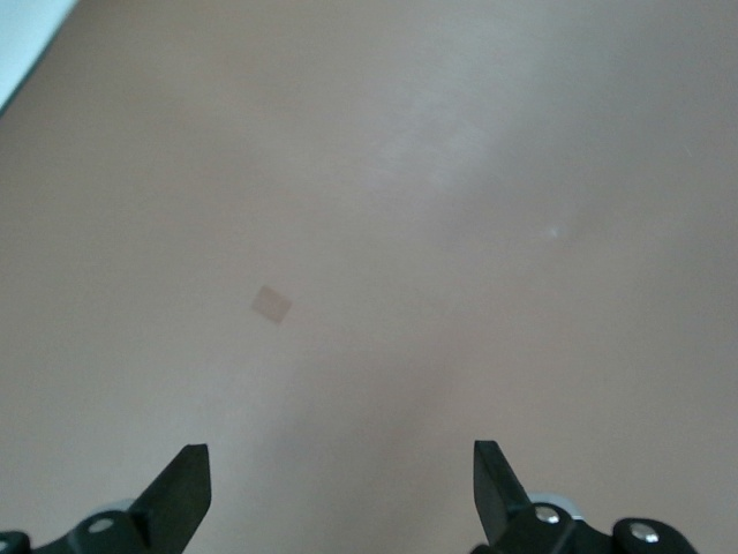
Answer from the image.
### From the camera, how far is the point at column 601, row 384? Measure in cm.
37.5 cm

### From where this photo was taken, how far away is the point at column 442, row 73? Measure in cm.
36.9 cm

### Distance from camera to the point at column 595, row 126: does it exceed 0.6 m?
No

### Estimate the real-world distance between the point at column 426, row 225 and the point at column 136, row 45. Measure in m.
0.289 m

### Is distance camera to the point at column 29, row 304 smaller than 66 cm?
Yes

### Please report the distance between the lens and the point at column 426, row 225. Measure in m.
0.374 m

